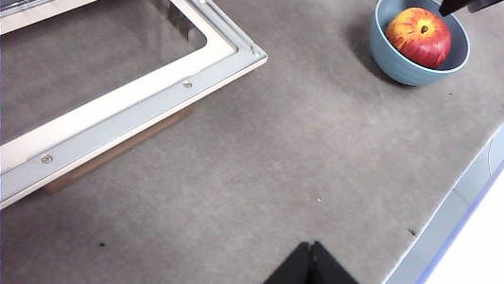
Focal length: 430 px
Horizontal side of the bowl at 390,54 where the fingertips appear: left
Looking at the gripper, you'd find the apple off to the right in this shot.
